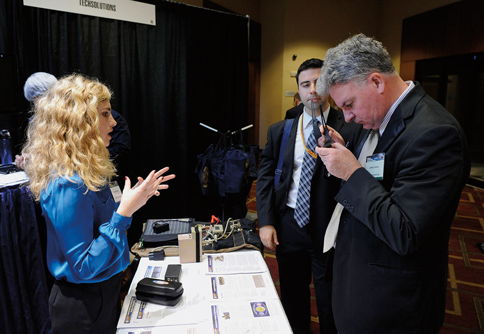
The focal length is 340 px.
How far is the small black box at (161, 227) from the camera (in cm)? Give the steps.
Opposite edges: (152, 227), (169, 227)
Real size ≈ 8.9 cm
Apparent size = 169 - 152 = 17 px
Depth = focal length × real size / apparent size = 340 × 8.9 / 17 = 178.0 cm
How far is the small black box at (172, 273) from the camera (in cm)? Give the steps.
Opposite edges: (173, 264), (173, 281)
Real size ≈ 6.9 cm
Apparent size = 281 - 264 = 17 px
Depth = focal length × real size / apparent size = 340 × 6.9 / 17 = 138.0 cm
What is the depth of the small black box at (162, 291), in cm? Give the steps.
Opposite edges: (135, 287), (182, 294)
Real size ≈ 17.4 cm
Apparent size = √((182 - 135)² + (294 - 287)²) = 48 px
Depth = focal length × real size / apparent size = 340 × 17.4 / 48 = 123.2 cm
